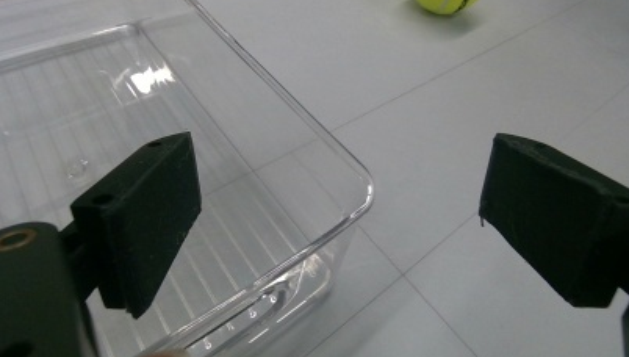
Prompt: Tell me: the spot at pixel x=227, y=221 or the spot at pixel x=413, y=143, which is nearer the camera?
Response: The spot at pixel x=227, y=221

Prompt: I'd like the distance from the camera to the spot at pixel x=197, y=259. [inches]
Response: 6.1 inches

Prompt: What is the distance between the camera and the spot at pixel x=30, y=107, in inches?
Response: 8.0 inches

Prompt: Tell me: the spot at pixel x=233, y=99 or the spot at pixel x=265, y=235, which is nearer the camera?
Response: The spot at pixel x=265, y=235

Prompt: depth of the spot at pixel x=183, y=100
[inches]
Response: 8.5 inches

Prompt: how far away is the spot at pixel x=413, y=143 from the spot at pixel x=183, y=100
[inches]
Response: 5.8 inches

